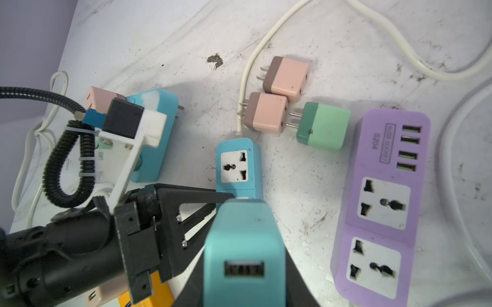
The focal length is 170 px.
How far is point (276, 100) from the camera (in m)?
0.202
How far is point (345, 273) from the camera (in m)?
0.146
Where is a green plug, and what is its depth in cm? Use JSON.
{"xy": [321, 128], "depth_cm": 17.8}
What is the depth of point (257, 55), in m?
0.254
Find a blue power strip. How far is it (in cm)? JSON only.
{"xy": [238, 159], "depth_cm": 20.1}
